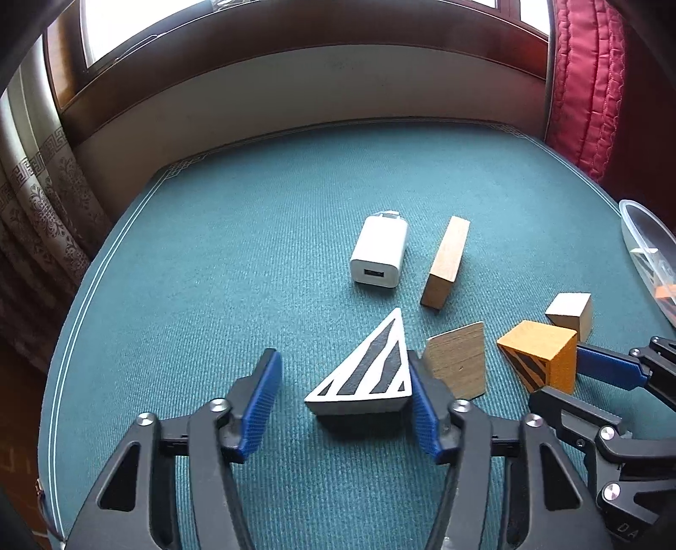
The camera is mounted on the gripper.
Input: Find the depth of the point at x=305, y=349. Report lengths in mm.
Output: 137 millimetres.
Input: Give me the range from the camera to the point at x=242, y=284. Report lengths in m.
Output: 0.172 metres.
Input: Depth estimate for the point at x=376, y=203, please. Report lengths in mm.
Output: 218 millimetres.
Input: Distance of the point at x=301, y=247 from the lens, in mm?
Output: 189 millimetres.
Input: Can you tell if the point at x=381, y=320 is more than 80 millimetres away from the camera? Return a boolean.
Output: True
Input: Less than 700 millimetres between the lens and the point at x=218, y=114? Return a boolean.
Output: True
